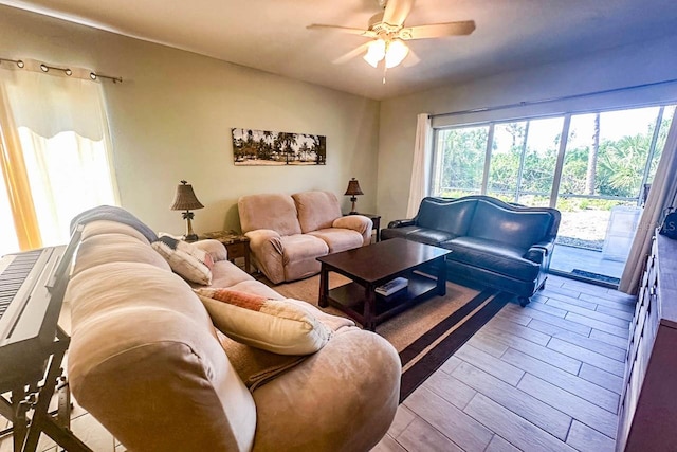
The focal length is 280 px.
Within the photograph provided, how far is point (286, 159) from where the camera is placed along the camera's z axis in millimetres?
3838

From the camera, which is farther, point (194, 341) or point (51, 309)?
point (51, 309)

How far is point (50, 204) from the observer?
232 centimetres

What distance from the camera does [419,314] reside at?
2.42 metres

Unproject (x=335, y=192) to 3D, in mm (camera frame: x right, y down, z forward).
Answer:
(-44, -558, 4570)

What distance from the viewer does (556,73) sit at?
307 centimetres

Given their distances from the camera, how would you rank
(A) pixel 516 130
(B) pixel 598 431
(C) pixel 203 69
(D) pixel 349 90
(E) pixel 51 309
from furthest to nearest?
1. (D) pixel 349 90
2. (A) pixel 516 130
3. (C) pixel 203 69
4. (B) pixel 598 431
5. (E) pixel 51 309

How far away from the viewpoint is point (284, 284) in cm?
302

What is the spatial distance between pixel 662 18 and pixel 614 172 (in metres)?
1.46

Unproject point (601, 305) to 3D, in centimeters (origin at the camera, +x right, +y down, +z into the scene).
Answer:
(247, 75, 261)

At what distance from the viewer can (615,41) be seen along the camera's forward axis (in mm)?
2580

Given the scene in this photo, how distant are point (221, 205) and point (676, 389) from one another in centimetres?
362

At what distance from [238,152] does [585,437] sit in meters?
3.71

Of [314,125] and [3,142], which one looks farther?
[314,125]

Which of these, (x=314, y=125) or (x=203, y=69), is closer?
(x=203, y=69)

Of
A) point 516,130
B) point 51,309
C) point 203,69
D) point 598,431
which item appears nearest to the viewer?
point 51,309

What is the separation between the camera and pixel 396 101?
4617 mm

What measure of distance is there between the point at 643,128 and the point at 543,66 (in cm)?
118

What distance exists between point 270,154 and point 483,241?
2854 mm

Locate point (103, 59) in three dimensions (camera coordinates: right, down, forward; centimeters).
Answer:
(-210, -148, 247)

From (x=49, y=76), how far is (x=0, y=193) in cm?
99

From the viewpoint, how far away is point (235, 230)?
3.55m

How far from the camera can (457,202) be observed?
3.69 meters
